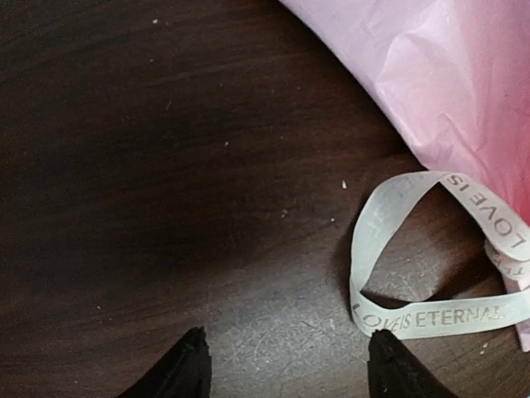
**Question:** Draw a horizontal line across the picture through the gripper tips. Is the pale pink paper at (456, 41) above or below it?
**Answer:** above

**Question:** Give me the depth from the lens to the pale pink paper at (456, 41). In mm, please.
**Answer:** roughly 153 millimetres

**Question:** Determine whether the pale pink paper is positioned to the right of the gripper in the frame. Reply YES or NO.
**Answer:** YES

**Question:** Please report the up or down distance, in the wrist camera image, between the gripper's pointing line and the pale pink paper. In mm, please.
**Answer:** 102 millimetres up

